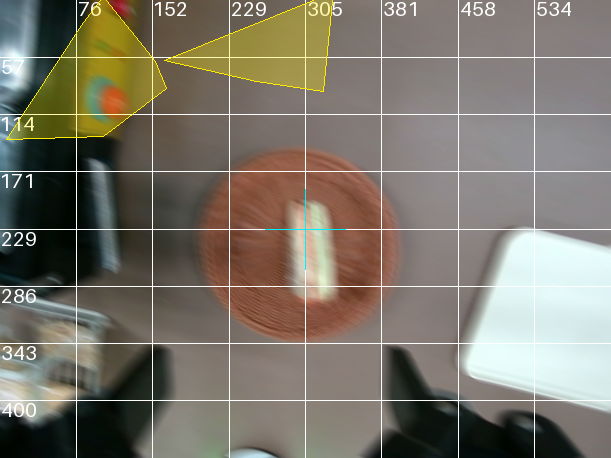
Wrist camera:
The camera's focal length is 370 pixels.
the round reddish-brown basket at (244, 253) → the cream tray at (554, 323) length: 512 mm.
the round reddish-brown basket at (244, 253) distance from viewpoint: 598 mm.
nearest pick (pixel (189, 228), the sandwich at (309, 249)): The sandwich at (309, 249).
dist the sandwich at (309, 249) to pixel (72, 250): 338 mm.
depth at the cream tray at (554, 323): 593 mm.
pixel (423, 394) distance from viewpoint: 113 mm.
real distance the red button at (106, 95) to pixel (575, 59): 645 mm.
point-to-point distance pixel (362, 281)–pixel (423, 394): 468 mm.
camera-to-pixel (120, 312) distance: 649 mm.
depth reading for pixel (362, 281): 579 mm.
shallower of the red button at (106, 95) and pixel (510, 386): The red button at (106, 95).
